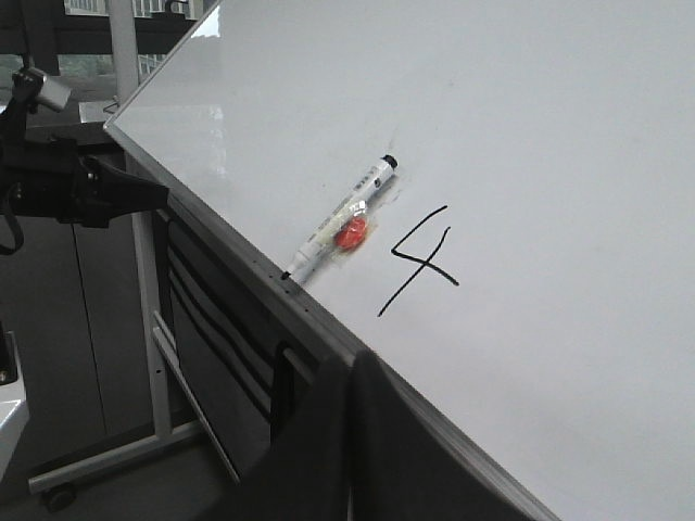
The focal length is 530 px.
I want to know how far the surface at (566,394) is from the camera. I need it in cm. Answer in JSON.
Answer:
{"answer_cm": 27.3}
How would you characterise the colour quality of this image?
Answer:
Muted, with mostly grey tones
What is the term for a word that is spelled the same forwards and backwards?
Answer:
A palindrome
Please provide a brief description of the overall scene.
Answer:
A large, smooth white surface with a metal edge fills much of the view and appears tilted. A white marker with a black end lies on it beside a small red item, and a figure resembling the number four is drawn nearby in black. A dark, pointed mechanical device is visible at the left.
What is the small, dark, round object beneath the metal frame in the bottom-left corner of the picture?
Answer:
A caster wheel
